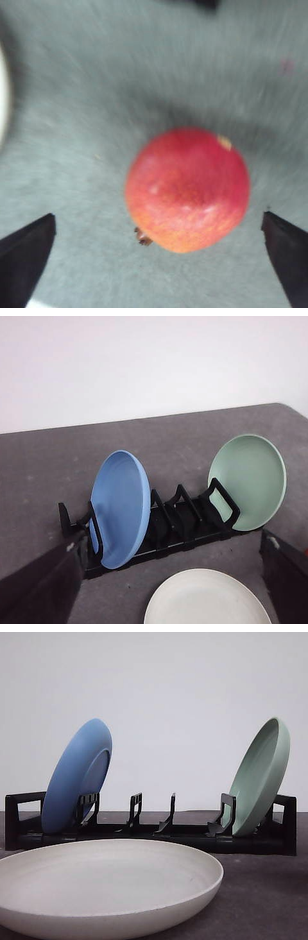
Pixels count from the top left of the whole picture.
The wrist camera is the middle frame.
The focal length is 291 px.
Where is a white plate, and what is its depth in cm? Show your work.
Pixel: (208, 598)
Endpoints: (152, 596), (255, 596)
Apparent span = 255 - 152 = 103 px
Physical span ≈ 17.6 cm
Distance = focal length × physical span / apparent span = 291 × 17.6 / 103 = 49.7 cm
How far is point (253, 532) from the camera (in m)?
0.639
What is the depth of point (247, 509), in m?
0.608
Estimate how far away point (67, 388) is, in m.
0.774
